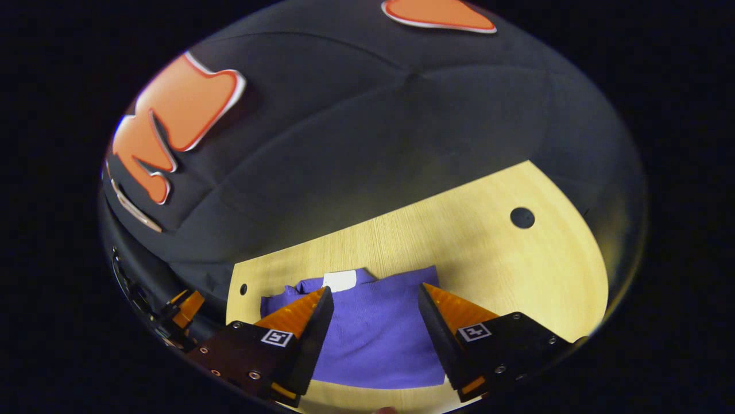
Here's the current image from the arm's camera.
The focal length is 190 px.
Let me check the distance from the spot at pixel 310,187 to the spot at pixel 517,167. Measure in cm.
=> 48.6 cm
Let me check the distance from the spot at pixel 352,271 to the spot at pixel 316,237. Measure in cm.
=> 17.3 cm
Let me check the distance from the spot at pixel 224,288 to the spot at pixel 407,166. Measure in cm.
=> 84.5 cm
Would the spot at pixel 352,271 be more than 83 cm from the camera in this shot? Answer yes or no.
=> no
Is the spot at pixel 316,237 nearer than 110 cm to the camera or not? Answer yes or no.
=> yes
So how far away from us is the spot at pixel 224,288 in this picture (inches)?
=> 20.7 in
